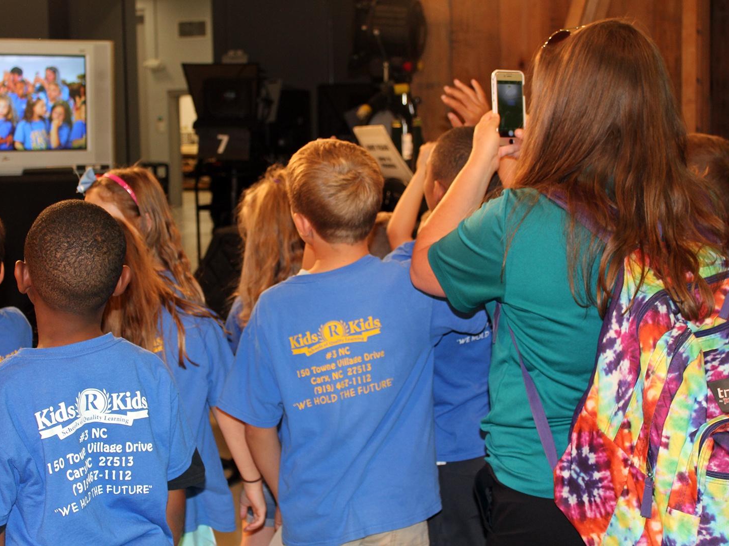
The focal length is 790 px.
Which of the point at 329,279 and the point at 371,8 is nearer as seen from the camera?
the point at 329,279

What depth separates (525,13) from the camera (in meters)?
4.91

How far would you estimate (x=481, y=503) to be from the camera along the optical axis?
57.3 inches

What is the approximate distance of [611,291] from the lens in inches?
48.1

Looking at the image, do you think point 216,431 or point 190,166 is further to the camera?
point 190,166

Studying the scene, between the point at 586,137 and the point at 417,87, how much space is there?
15.0 ft

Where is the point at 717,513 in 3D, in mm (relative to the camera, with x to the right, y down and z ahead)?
(501, 343, 1147)

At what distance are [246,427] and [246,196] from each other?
3.14 ft

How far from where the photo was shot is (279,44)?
7626 millimetres

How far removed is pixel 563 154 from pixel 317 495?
872 millimetres

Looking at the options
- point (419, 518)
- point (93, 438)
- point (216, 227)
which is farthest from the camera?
point (216, 227)

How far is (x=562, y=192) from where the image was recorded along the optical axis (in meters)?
1.28

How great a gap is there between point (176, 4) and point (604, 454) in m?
11.4

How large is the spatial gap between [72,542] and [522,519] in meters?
0.73

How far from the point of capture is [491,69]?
5.25m

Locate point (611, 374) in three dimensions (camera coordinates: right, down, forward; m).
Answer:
(0.36, 0.15, 1.18)

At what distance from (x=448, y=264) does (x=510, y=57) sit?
396 centimetres

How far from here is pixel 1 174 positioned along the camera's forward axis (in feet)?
11.3

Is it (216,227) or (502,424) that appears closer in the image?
(502,424)

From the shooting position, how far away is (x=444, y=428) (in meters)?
1.92

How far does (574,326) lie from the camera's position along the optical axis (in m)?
1.28

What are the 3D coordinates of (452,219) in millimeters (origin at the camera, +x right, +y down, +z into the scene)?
(169, -104, 1522)

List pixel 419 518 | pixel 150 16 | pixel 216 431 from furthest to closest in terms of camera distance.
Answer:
pixel 150 16 → pixel 216 431 → pixel 419 518
